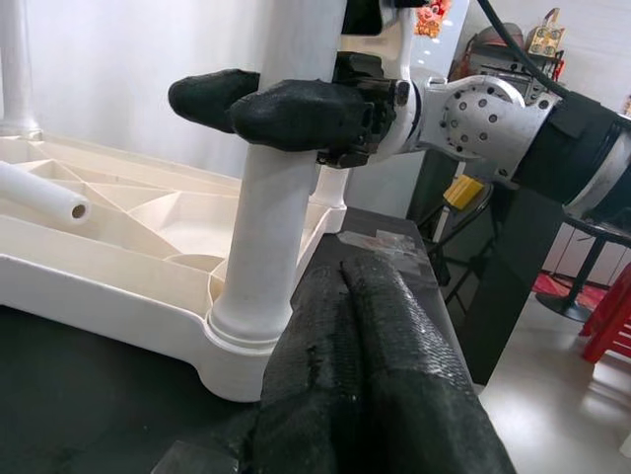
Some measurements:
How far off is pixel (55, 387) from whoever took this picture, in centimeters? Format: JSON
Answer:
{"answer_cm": 21.4}
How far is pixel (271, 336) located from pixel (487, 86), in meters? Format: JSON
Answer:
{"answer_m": 0.208}
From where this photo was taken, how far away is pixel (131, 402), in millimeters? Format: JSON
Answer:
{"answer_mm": 215}
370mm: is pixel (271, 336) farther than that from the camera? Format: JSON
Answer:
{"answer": false}
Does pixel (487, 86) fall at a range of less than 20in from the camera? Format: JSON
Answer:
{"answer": true}
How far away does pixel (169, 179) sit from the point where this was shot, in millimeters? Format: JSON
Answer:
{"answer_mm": 495}
